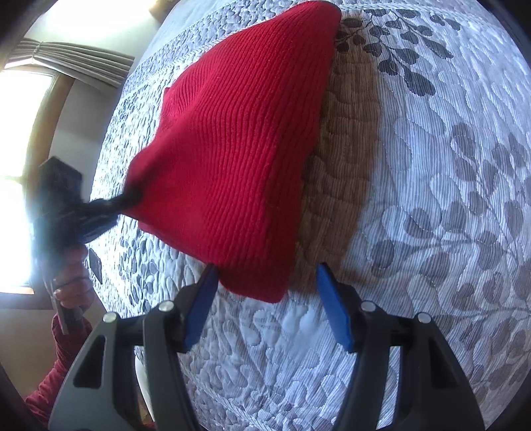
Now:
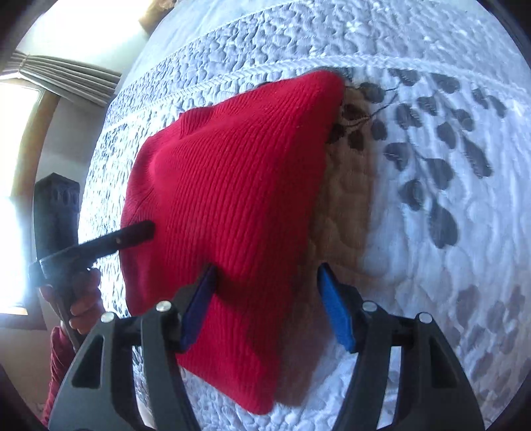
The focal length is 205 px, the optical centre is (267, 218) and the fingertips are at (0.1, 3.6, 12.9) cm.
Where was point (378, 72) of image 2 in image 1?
[357, 12]
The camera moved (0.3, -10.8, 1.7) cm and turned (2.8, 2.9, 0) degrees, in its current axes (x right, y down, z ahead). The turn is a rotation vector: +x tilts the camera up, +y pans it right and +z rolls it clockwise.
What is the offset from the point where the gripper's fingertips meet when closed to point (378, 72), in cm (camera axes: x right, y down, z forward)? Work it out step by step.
In image 1: (357, 12)
Lens distortion: too large to triangulate
Estimated depth ≈ 12.3 cm
Right of the camera ≈ 9.6 cm
Down from the camera ≈ -12.7 cm
From the fingertips = (right, down, depth) - fingertips = (9.6, -12.7, 12.3) - (0.1, 3.6, 12.9) = (9.5, -16.3, -0.6) cm
Would closing now pinch that exact spot? no
